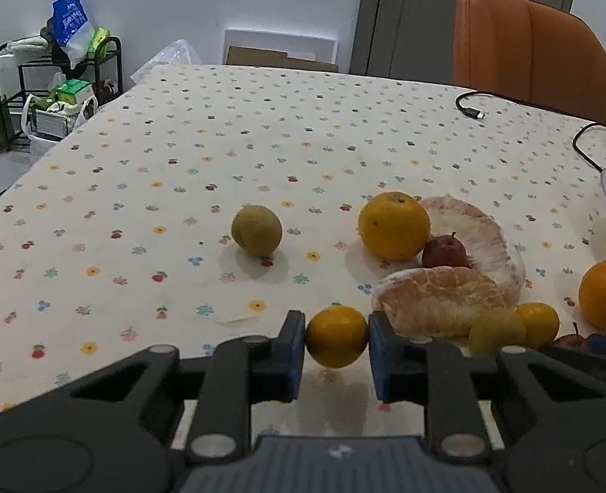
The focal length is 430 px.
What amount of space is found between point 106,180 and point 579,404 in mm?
288

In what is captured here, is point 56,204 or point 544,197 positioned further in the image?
point 544,197

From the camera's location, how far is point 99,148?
0.30 meters

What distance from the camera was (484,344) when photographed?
17.0cm

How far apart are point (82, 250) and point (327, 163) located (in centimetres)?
18.6

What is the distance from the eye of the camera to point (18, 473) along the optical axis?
48mm

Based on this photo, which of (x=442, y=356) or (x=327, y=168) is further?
(x=327, y=168)

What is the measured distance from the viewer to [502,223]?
27.3cm

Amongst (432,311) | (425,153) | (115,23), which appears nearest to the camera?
(432,311)

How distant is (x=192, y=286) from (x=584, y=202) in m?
0.32

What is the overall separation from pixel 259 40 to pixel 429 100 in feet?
4.26

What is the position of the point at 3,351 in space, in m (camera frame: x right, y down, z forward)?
(-0.138, 0.050, 0.156)

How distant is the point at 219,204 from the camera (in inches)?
10.25

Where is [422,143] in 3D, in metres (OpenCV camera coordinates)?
(0.106, -0.091, 0.360)

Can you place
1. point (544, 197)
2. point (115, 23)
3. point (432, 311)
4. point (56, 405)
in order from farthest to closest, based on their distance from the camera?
point (115, 23)
point (544, 197)
point (432, 311)
point (56, 405)

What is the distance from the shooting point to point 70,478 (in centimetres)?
5.0

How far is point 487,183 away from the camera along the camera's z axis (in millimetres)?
318

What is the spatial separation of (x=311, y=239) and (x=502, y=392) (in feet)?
0.55

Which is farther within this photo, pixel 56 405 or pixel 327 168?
pixel 327 168

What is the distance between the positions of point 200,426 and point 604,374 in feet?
0.46

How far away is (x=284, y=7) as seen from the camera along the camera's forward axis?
147.7 centimetres

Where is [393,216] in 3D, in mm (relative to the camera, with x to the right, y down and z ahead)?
(47, -15, 218)

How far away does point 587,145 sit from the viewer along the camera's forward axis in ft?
1.39
